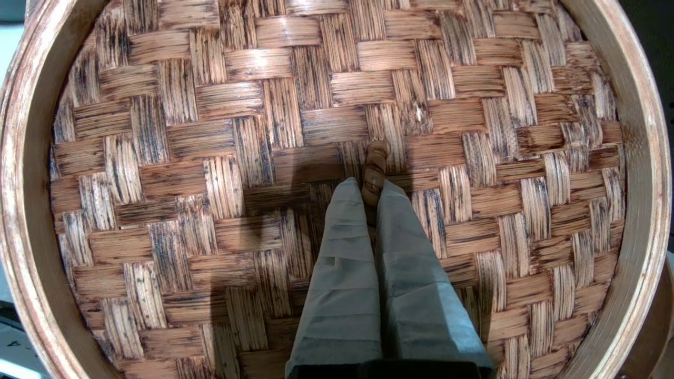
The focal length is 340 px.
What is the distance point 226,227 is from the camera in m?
0.143

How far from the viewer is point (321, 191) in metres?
0.142
